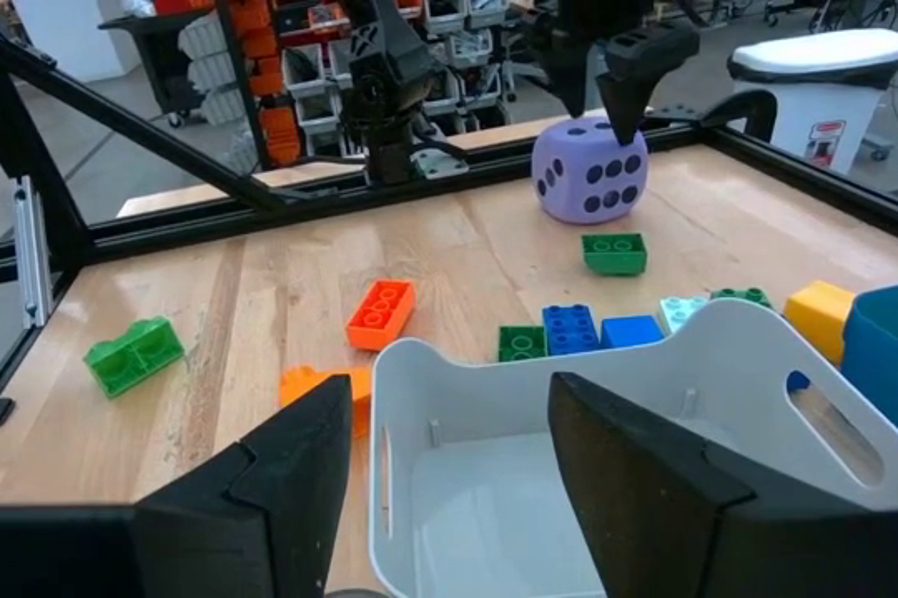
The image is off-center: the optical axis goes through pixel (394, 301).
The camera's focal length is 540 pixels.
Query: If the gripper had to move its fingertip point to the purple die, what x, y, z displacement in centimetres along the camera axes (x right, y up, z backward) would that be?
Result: (15.5, 13.0, -35.5)
